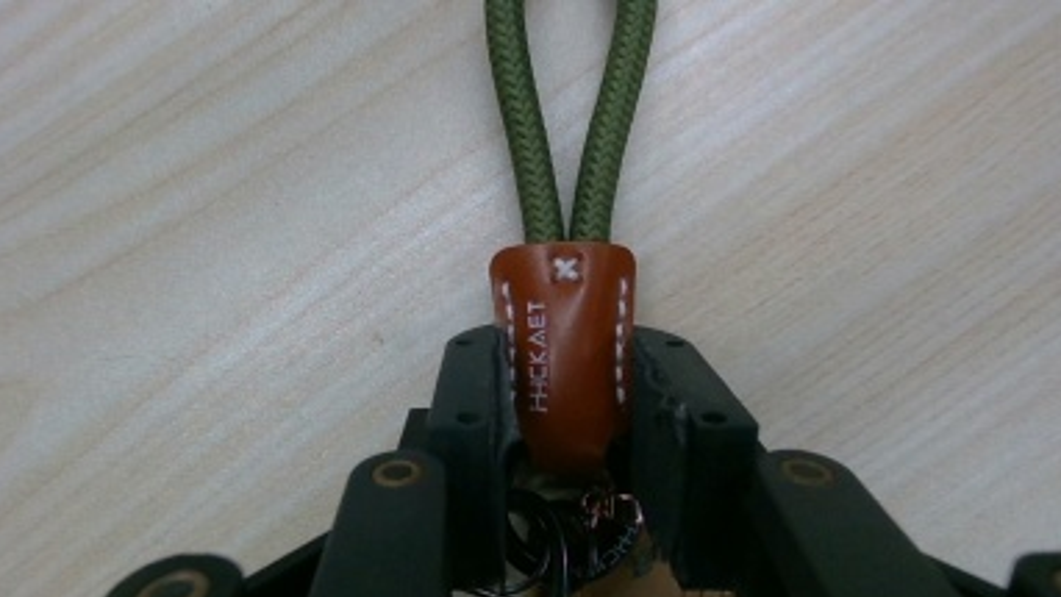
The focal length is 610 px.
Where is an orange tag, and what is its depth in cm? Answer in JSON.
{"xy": [562, 284], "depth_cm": 8.7}
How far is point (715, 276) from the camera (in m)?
0.115
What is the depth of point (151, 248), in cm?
11.8
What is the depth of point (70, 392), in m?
0.117
